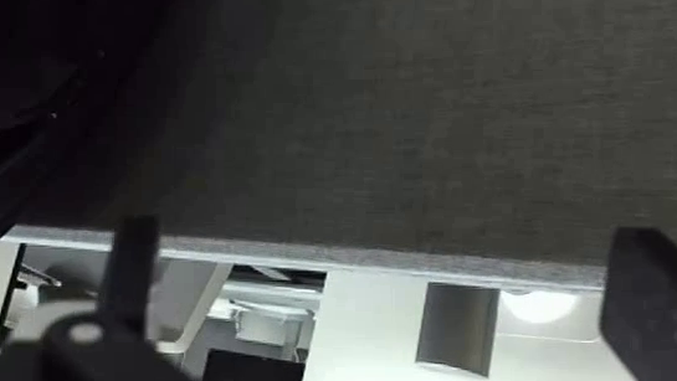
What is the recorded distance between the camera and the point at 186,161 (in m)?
0.585

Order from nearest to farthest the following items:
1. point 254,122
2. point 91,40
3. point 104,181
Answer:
point 91,40 → point 254,122 → point 104,181

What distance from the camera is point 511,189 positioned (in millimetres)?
461

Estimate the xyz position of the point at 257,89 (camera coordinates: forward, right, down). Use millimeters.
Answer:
(573, -52, -64)

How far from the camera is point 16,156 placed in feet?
1.648

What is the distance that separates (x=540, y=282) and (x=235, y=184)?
19.9 centimetres

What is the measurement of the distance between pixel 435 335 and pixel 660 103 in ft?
1.050

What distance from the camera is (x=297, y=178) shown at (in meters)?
0.534

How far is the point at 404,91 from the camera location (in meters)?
0.512

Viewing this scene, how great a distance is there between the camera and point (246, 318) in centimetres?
408.7

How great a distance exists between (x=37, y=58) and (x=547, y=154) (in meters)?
0.275

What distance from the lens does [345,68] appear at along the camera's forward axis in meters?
0.540

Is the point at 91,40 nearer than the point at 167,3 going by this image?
Yes

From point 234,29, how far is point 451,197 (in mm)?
209

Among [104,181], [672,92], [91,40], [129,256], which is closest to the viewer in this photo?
[129,256]

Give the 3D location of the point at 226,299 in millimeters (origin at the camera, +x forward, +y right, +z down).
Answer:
(3963, -493, 477)

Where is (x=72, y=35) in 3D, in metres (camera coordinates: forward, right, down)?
(0.511, -0.154, -0.090)

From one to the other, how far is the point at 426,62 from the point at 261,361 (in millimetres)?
3636

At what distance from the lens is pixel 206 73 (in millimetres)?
600

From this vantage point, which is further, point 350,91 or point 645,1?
point 350,91

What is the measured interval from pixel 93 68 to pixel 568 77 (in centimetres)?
26.0

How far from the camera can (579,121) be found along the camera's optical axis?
453 mm

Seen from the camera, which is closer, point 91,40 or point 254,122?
point 91,40
